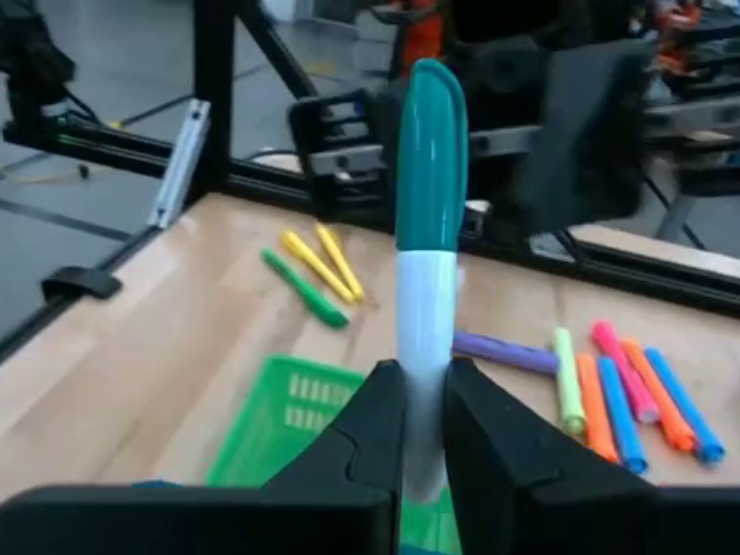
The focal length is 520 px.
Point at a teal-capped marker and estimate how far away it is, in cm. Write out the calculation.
Pixel: (435, 133)
Endpoints: (415, 501), (438, 63)
Size in the image = √((438 − 415)² + (501 − 63)²) = 439 px
True size ≈ 8.4 cm
Depth = focal length × true size / size in the image = 520 × 8.4 / 439 = 9.9 cm
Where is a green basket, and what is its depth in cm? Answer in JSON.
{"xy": [304, 390], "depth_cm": 33.0}
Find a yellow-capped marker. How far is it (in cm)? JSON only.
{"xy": [289, 238], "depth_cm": 55.1}
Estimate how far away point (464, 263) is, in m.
0.586
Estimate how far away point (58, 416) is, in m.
0.332
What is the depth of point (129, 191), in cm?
228.9
